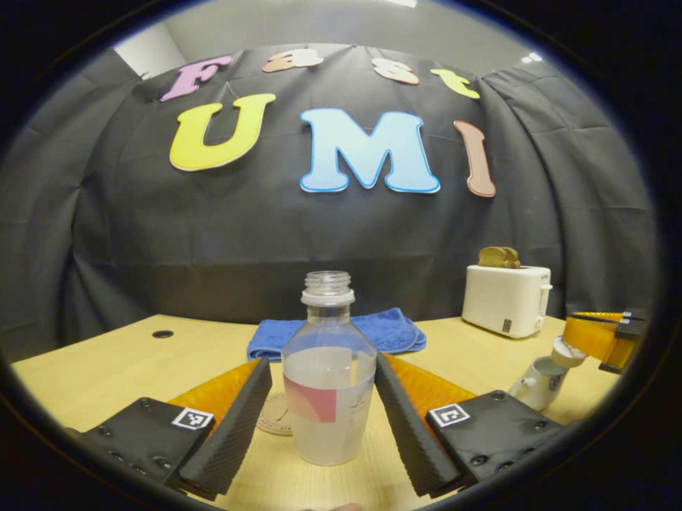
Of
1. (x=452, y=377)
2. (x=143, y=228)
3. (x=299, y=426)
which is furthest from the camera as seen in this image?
(x=143, y=228)

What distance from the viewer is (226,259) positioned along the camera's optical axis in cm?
52.9

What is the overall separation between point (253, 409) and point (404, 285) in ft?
1.734

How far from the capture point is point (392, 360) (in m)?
0.136

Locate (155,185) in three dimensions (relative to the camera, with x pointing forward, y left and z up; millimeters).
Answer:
(495, 564, 253)

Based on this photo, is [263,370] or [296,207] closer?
[263,370]

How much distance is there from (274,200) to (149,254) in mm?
432

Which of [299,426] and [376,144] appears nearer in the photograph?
[299,426]

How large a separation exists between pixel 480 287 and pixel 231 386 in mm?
578

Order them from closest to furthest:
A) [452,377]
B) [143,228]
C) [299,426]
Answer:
[299,426] → [452,377] → [143,228]

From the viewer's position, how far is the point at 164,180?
500 millimetres

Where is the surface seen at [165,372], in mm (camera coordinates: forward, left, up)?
(254, 298, -235)

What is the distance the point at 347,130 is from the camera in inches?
21.54

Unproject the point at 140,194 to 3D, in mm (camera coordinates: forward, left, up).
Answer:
(486, 628, 228)

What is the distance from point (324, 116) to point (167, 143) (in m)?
0.526

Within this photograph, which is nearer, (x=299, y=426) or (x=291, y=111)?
(x=299, y=426)

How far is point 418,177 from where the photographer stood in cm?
56.6

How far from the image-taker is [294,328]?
49.1 cm

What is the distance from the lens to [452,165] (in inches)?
23.21

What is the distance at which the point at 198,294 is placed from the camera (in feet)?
1.744

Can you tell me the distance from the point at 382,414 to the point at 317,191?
0.533 meters

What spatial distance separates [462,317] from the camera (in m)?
0.554

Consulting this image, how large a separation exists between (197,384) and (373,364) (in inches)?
12.25
